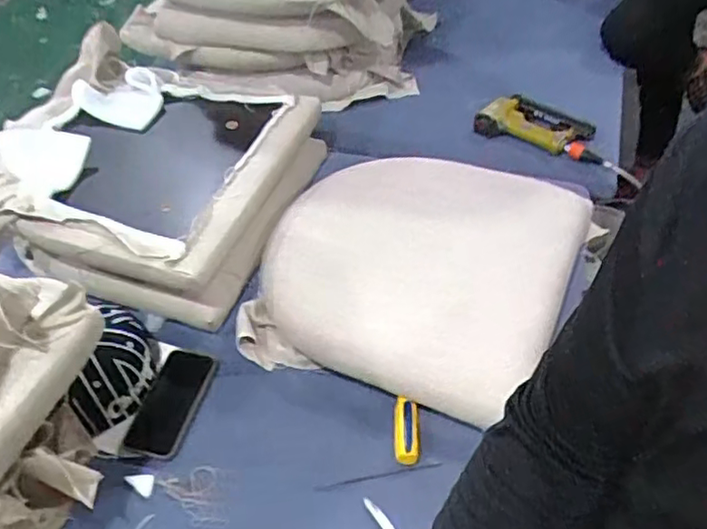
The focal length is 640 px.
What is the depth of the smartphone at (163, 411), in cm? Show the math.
Edges: (197, 353), (145, 455)
Real size parallel to the image plane ≈ 16.2 cm
Size in the image = √((197 - 145)² + (455 - 353)²) = 114 px
Distance = focal length · real size / size in the image = 640 · 16.2 / 114 = 90.9 cm
